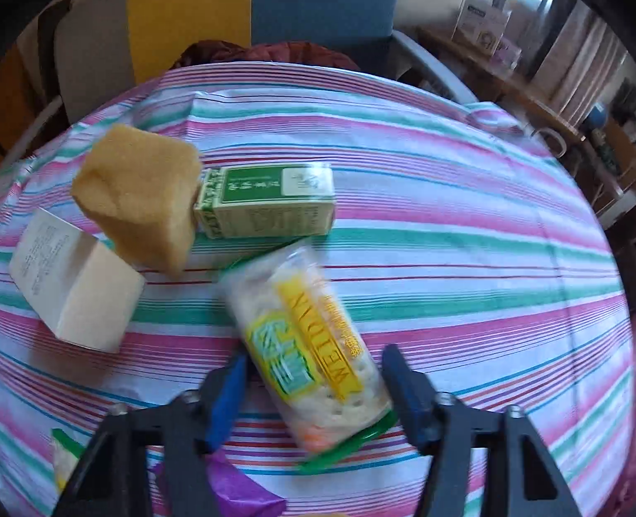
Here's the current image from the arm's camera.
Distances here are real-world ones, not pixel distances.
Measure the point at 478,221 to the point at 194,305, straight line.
7.9 in
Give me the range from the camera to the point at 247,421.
3.9 in
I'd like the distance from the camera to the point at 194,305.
4.9 in
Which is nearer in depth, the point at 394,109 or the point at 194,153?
the point at 194,153
